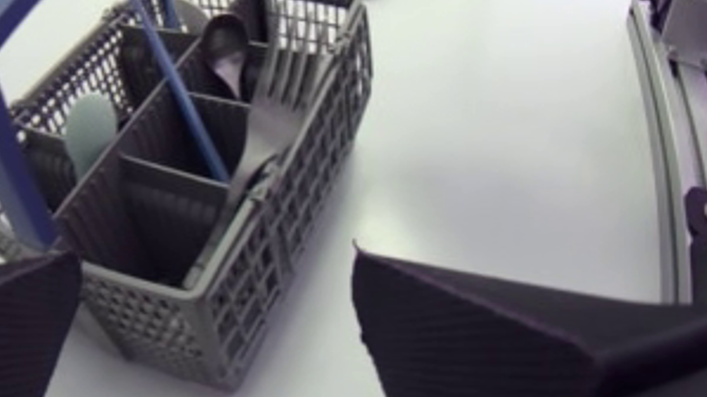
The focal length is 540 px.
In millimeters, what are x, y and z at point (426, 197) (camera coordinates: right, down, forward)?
(50, 0, 364)

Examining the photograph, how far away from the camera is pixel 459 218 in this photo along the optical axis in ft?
1.161

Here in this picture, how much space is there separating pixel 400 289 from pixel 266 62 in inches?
8.61

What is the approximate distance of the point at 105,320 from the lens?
0.226 m

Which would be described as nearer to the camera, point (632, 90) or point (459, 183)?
point (459, 183)

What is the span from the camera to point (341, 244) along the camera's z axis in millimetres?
338

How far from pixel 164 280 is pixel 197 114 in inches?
3.88

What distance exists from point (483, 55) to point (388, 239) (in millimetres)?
218

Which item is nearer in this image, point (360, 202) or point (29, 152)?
point (29, 152)

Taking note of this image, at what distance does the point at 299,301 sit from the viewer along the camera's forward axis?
312 millimetres

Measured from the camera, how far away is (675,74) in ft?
1.340

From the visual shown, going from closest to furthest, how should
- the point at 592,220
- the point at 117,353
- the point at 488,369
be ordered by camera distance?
1. the point at 488,369
2. the point at 117,353
3. the point at 592,220

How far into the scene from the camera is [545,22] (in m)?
0.507

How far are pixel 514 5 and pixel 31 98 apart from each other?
1.535ft

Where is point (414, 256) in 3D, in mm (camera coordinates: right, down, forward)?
(39, 36, 335)

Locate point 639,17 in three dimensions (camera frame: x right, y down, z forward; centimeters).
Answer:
(29.8, -16.2, 46.3)

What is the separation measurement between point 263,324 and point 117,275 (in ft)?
0.329

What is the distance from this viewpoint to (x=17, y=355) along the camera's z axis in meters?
0.072

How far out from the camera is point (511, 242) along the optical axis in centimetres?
34.3

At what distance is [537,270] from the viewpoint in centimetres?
32.9

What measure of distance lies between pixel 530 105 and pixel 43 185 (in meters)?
0.366

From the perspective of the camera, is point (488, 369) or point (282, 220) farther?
point (282, 220)

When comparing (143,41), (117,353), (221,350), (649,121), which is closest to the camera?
(221,350)
